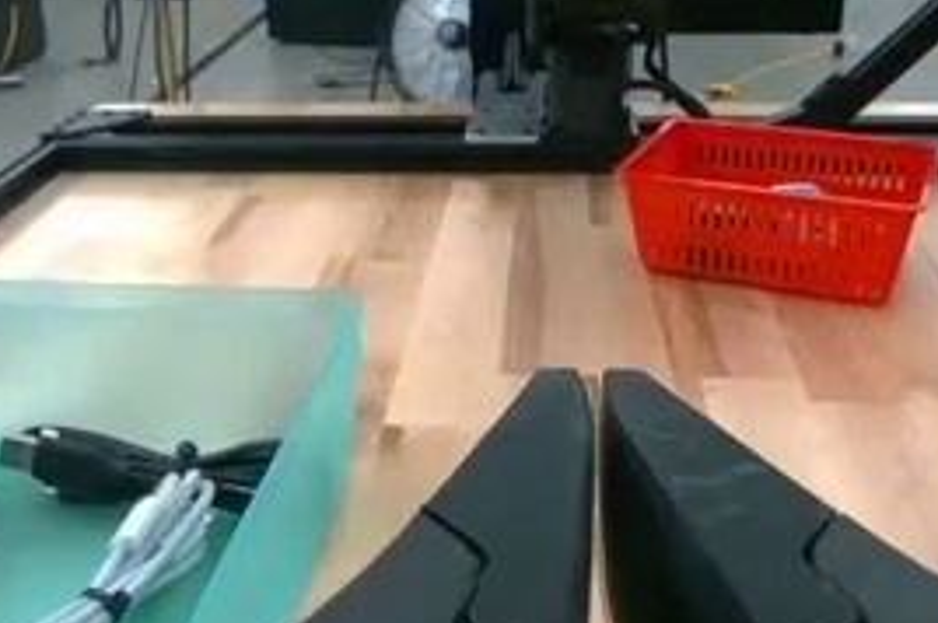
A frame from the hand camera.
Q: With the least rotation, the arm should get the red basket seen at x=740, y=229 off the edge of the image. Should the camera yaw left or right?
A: left
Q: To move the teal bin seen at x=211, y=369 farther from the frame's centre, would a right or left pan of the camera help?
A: right
